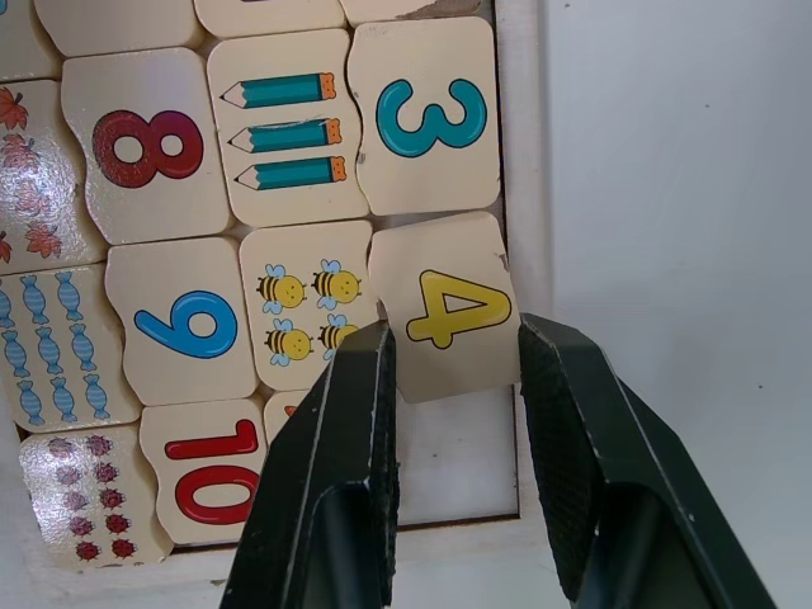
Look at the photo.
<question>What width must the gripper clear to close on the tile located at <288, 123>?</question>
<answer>~0.03 metres</answer>
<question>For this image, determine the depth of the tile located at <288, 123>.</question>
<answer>~0.10 metres</answer>
